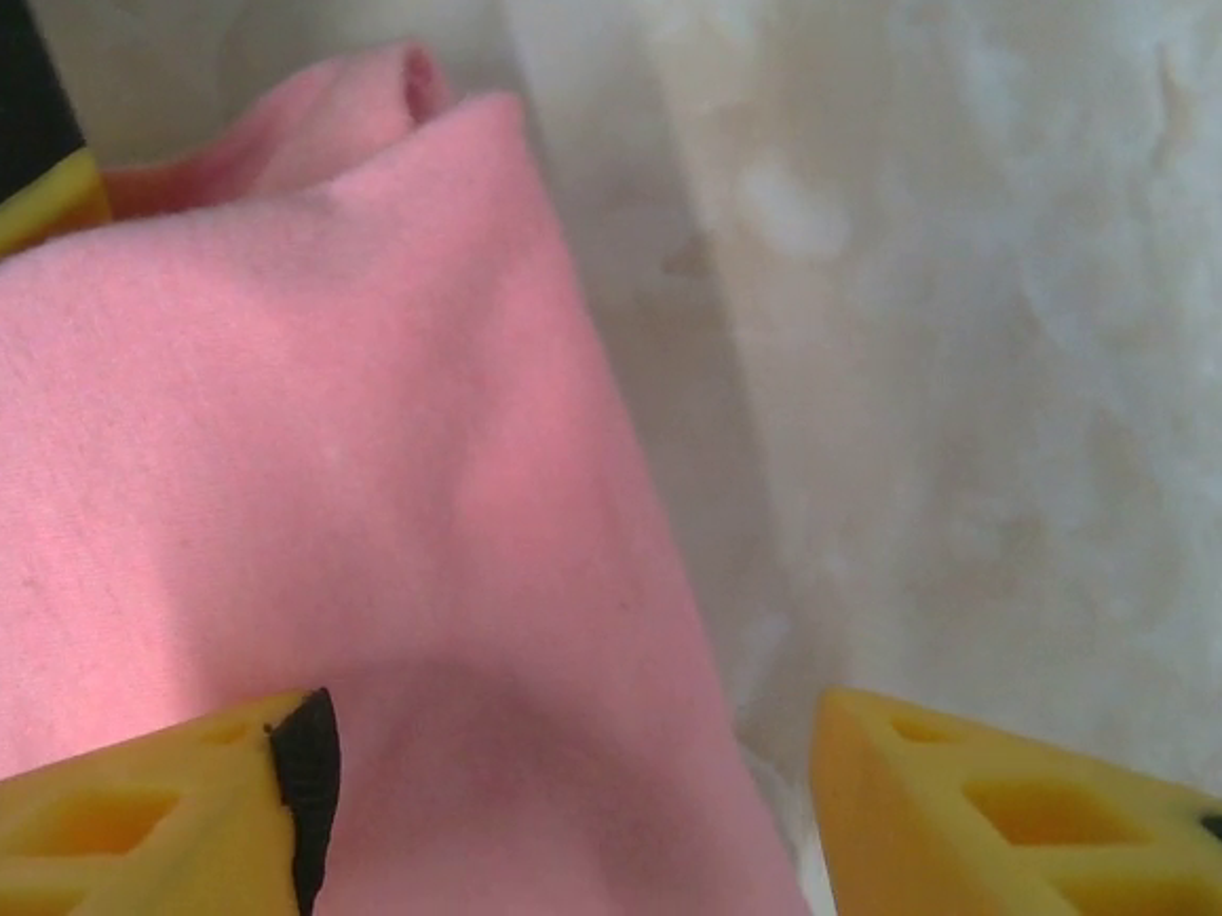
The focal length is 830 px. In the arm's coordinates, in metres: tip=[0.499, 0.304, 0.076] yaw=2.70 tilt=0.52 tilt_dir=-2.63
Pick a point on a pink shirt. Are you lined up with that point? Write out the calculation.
Pink shirt: at (275, 475)
Where the gripper would land: (473, 614)
Offset right in the picture ≈ -0.032 m
Offset up in the picture ≈ 0.026 m
Picture right, in the arm's axes = (cos(yaw), sin(yaw)) = (cos(2.70), sin(2.70)) = (-0.904, 0.427)
Picture up, in the arm's axes = (-sin(yaw), cos(yaw)) = (-0.427, -0.904)
Move = offset right × picture right + offset up × picture up = -0.032 × (-0.904, 0.427) + 0.026 × (-0.427, -0.904) = (0.018, -0.037) m
Goal = tip + move = (0.499, 0.304) + (0.018, -0.037) = (0.517, 0.267) m
Distance to move = √(0.018² + (-0.037)²) = 0.041 m
Lined up (within 0.02 m)? 0.041 ≥ 0.02, so no
